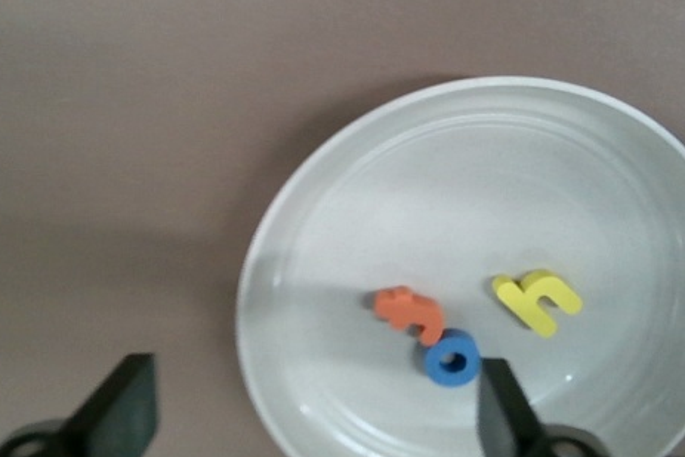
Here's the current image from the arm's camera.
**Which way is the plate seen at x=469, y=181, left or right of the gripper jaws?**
right

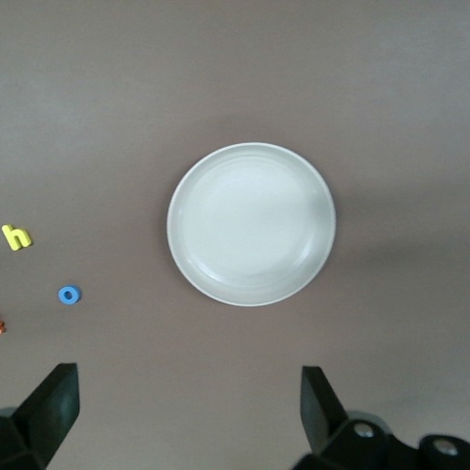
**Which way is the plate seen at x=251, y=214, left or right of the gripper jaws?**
right

